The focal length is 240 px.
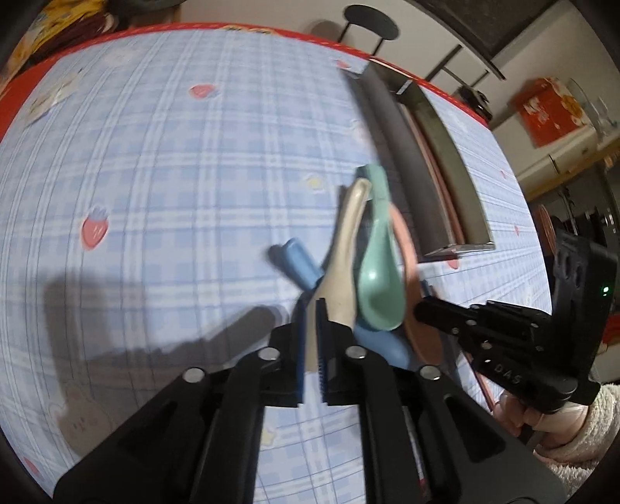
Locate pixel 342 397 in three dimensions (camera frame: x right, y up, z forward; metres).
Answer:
(0.011, -0.050, 0.069)

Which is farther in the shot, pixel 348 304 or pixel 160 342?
pixel 348 304

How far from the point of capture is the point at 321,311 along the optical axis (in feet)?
0.360

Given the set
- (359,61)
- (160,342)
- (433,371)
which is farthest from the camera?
(359,61)

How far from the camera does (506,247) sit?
0.305 m

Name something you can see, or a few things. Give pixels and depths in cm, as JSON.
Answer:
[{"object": "checked tablecloth", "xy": [154, 163], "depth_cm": 14.5}]

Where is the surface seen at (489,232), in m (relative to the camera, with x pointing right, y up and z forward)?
(0.200, 0.018, 0.211)

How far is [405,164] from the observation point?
0.224 metres

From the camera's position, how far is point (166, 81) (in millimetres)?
169

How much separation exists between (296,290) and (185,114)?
0.584 ft

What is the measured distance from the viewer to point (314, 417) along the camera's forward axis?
13.3 cm

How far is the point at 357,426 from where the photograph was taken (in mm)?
140

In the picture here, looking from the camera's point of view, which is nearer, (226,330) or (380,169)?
(226,330)

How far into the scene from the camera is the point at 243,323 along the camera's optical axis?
0.138m

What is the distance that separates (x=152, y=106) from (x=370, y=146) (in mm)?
227

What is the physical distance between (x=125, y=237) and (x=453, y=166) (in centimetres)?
34.1

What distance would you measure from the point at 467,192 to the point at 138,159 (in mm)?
334

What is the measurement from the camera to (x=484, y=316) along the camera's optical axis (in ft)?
0.513
